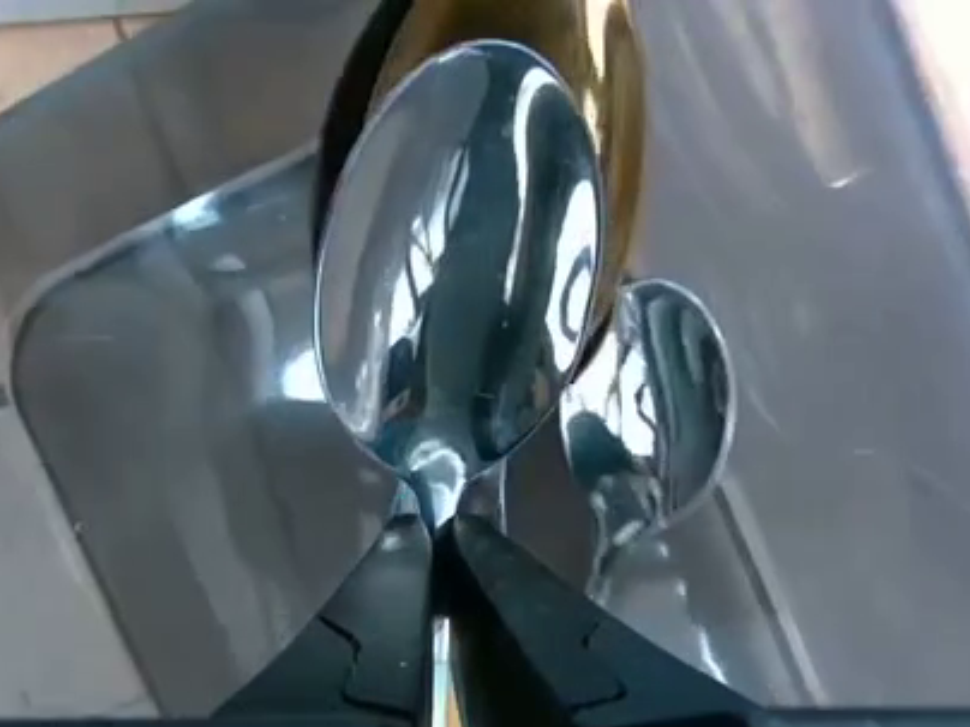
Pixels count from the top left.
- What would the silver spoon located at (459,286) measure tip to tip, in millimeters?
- About 56 mm.
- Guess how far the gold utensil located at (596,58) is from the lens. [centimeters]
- About 10.7 cm.
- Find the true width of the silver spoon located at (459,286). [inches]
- About 1.6 in.
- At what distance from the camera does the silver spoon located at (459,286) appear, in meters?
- About 0.105 m.
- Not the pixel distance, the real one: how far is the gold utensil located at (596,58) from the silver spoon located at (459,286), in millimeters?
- About 37 mm.
